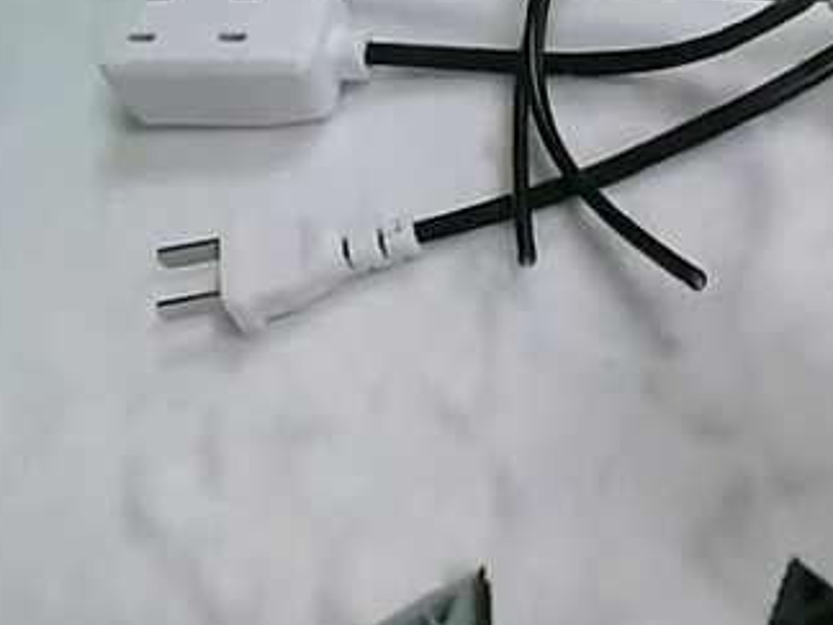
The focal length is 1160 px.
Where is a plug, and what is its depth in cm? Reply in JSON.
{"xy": [212, 57], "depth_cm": 24.1}
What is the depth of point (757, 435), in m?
0.193
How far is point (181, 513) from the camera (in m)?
0.216
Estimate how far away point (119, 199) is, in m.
0.257
